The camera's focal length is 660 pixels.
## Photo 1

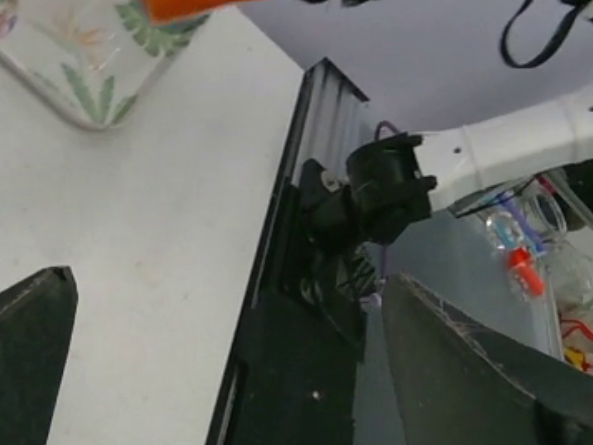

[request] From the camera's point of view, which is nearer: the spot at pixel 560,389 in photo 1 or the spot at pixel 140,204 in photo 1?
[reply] spot at pixel 560,389 in photo 1
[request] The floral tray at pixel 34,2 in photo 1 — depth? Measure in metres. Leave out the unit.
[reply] 0.553
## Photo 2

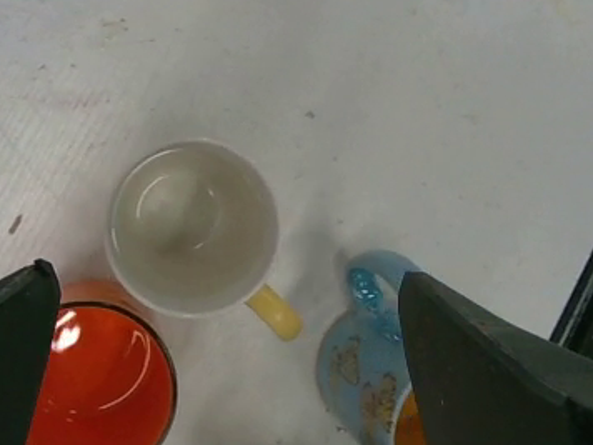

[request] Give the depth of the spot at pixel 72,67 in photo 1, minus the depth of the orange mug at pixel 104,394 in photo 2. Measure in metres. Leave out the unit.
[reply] 0.181
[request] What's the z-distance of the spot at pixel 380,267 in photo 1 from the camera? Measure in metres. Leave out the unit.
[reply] 0.787
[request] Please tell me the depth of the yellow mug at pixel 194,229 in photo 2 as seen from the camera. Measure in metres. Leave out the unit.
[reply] 0.387
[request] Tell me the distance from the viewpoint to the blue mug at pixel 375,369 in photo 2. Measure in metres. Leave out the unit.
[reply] 0.340
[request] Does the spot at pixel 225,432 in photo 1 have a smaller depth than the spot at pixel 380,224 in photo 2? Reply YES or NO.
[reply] NO
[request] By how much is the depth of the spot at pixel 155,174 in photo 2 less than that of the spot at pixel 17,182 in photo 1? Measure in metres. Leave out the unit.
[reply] 0.102
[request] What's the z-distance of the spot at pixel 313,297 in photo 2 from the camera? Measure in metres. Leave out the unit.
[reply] 0.412
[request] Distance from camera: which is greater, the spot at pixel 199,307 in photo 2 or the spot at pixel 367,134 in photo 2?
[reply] spot at pixel 367,134 in photo 2
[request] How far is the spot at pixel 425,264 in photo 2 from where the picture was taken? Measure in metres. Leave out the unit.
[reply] 0.431
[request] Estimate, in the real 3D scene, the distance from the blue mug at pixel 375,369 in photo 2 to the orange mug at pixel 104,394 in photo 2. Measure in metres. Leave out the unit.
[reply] 0.159
